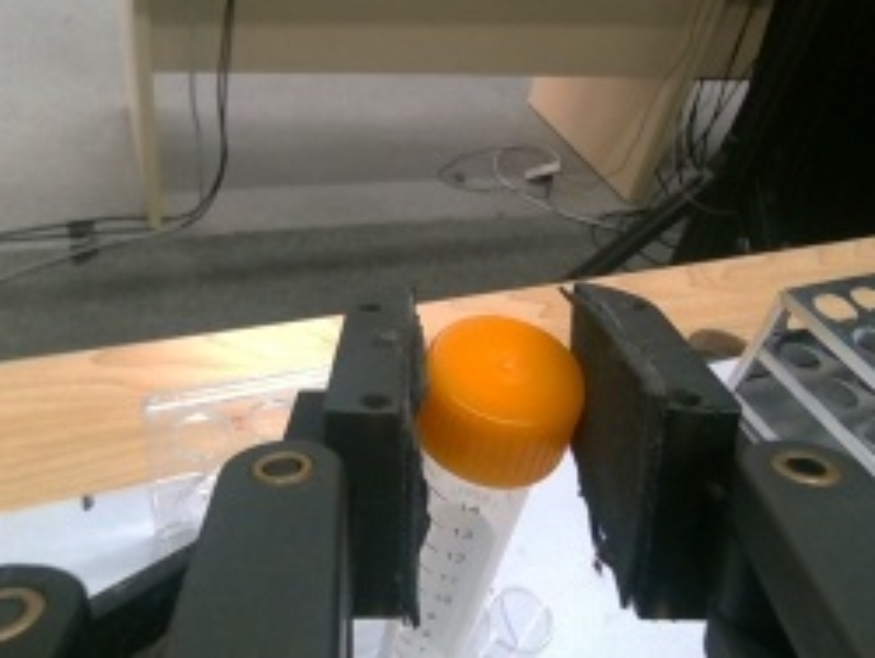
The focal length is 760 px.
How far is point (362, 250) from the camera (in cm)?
160.8
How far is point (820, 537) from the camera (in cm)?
6.1
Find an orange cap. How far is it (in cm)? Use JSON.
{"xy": [502, 411], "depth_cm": 9.5}
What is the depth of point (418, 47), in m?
1.491
